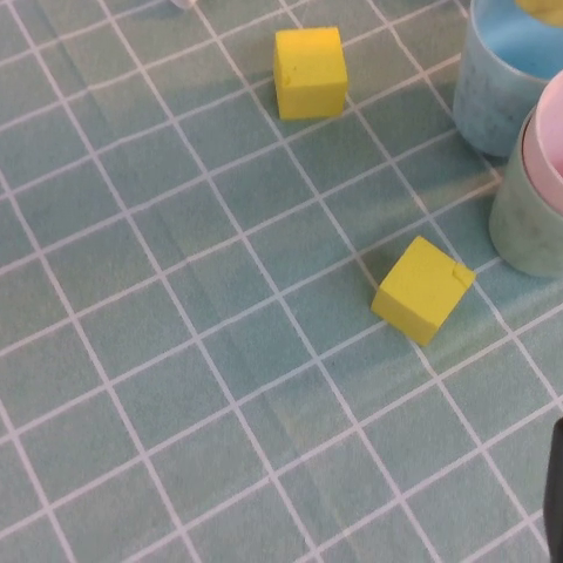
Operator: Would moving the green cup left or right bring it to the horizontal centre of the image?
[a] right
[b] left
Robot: [b]
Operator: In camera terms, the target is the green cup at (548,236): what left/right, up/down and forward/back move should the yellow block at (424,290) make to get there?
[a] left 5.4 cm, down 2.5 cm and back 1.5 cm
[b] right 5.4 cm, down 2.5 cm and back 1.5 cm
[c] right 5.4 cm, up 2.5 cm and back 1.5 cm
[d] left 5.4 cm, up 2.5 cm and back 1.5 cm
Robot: [c]
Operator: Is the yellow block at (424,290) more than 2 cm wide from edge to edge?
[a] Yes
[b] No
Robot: [a]
